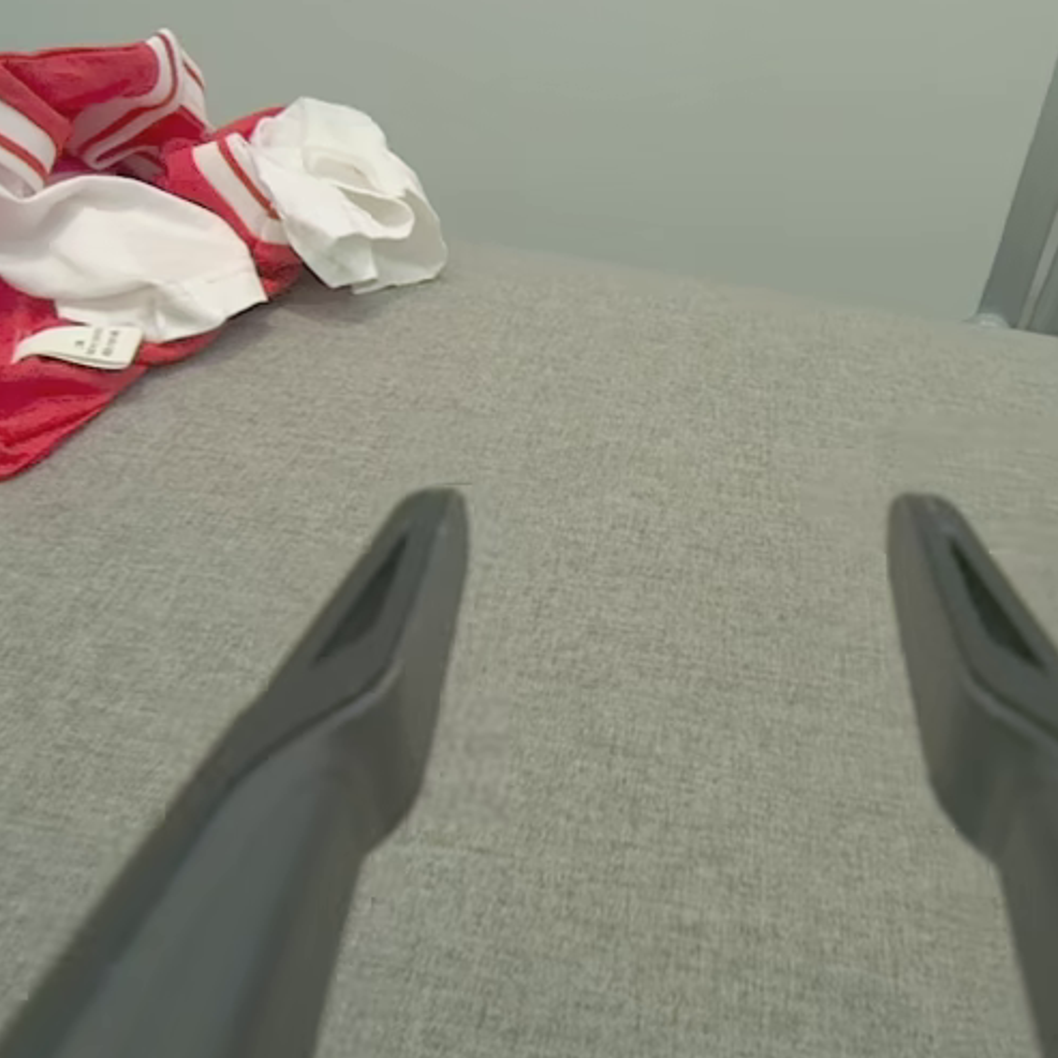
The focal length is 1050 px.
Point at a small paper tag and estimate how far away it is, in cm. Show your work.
Pixel: (78, 344)
Opposite edges: (18, 343), (136, 348)
Size in pixels = √((136 - 18)² + (348 - 343)²) = 118 px
True size ≈ 3.2 cm
Depth = focal length · true size / size in pixels = 1050 · 3.2 / 118 = 28.5 cm
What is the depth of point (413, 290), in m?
0.393
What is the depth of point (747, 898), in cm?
19.8
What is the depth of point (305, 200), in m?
0.347
